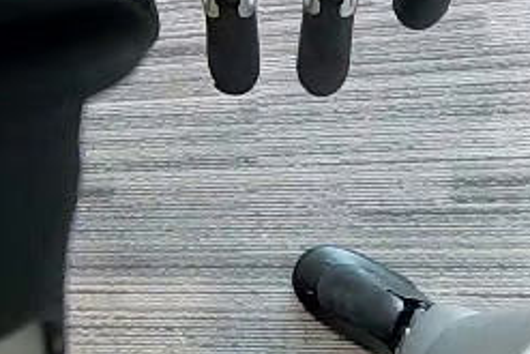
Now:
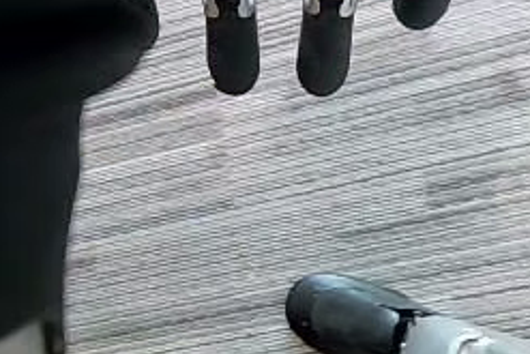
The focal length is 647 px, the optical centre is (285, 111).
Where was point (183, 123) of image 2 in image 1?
hidden
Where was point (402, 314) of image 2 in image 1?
[407, 303]
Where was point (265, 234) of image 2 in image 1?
[282, 198]
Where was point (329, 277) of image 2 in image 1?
[340, 252]
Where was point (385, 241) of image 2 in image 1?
[403, 226]
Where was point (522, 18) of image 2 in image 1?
out of view
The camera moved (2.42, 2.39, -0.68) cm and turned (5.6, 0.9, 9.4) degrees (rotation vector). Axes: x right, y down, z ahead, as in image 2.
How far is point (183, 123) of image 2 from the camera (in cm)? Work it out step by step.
In image 1: hidden, so can't triangulate
Depth ≈ 61.1 cm
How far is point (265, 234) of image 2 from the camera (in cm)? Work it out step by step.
In image 1: (282, 198)
Lens distortion: small
Without the rotation = (282, 198) rotated by (-5.6, -0.9, -9.4) degrees = (291, 263)
Parallax in y = 263 − 234 = 29 px
Pixels from centre = 263 − 111 = 152 px
Depth = (focal length × move down − pixels from centre × move ahead) ÷ parallax = (647 × 2.39 − 152 × (-0.68)) ÷ 29 = (1546.33 − (-103.36)) ÷ 29 = 1649.69 ÷ 29 = 56.9 cm
